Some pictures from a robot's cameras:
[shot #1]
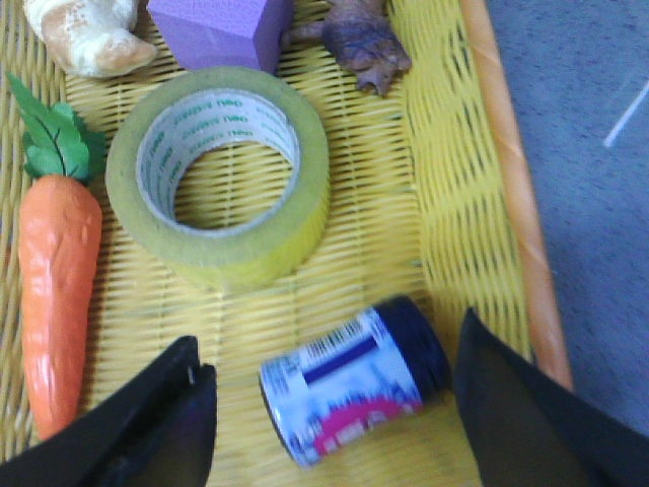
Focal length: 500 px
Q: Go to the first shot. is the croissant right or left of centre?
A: Left
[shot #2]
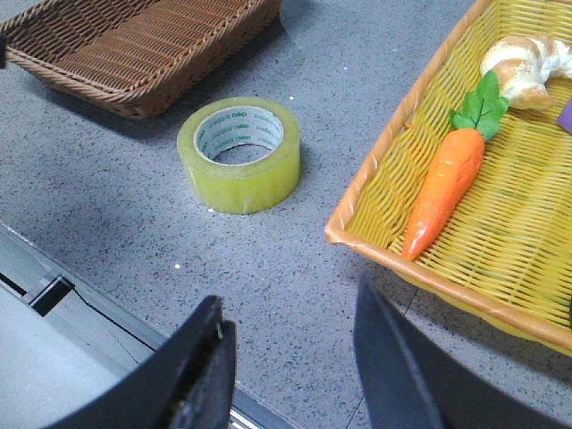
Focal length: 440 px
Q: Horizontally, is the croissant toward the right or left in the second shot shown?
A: Right
